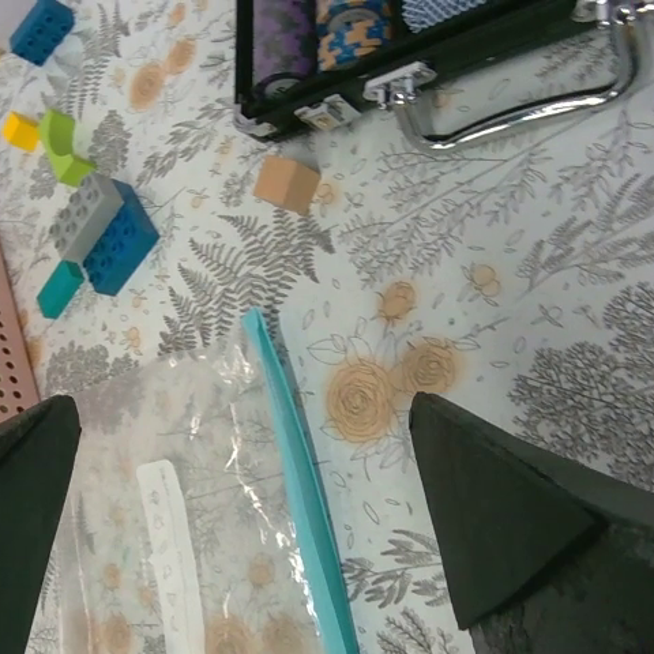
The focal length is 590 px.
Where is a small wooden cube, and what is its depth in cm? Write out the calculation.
Pixel: (286, 180)
Endpoints: (259, 173), (314, 194)
Span in the image = sqrt((314 - 259)**2 + (194 - 173)**2) = 59 px
Real span ~ 3.4 cm
Depth = focal length * real span / span in the image = 590 * 3.4 / 59 = 34.0 cm
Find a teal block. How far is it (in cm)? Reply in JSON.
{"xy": [66, 278], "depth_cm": 48.8}
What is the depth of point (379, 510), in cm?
29.8
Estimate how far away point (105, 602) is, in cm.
42.5
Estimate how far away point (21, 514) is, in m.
0.113
